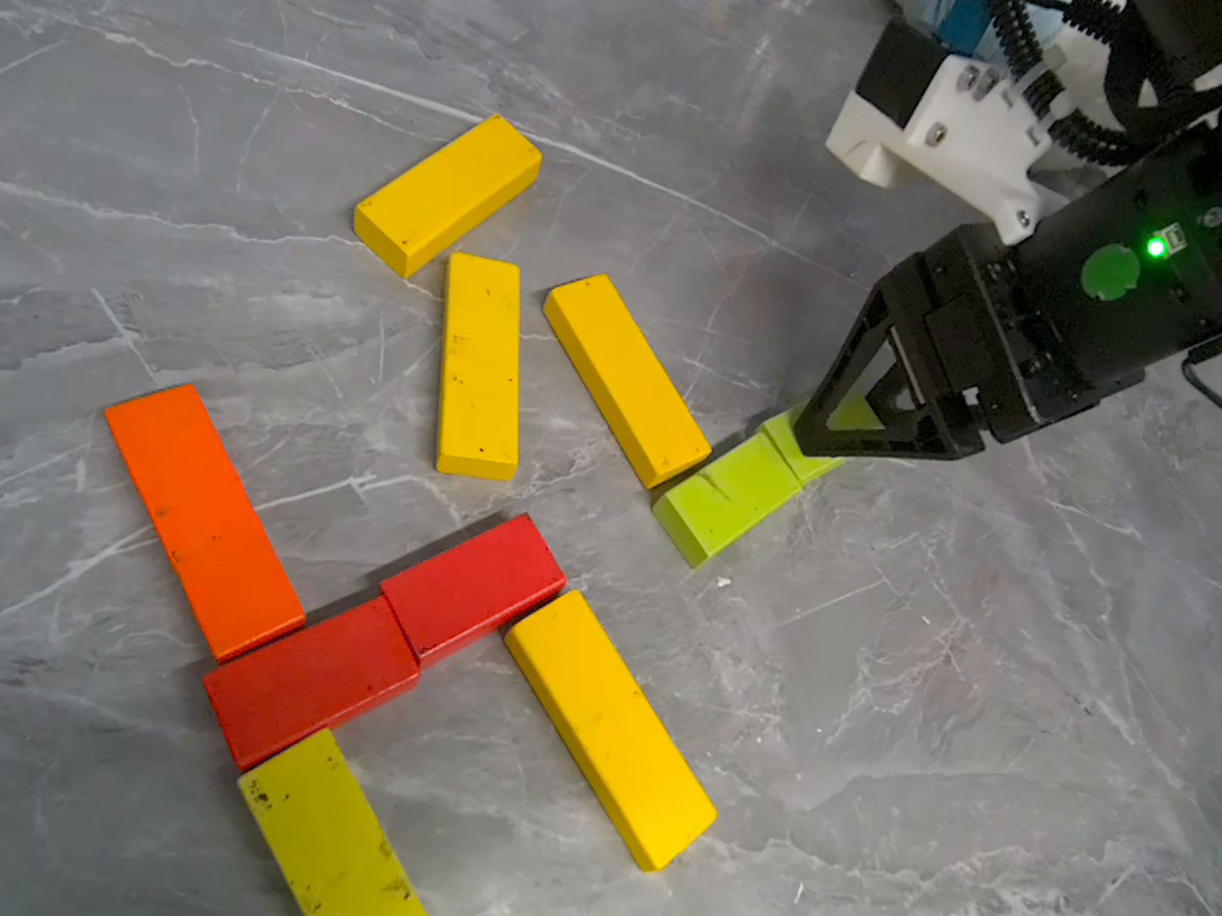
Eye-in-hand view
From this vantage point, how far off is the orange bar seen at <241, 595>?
~238 mm

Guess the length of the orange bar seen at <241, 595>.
~90 mm

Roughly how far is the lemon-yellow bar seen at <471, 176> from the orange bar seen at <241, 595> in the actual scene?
~199 mm

